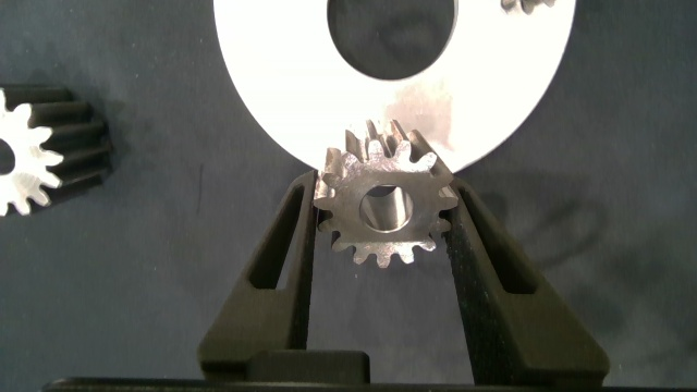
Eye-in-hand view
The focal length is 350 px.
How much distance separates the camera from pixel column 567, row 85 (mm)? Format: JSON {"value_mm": 149}
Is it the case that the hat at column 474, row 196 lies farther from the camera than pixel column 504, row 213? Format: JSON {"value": null}
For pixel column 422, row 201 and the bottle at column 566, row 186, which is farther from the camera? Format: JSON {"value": null}
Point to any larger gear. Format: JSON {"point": [26, 152]}
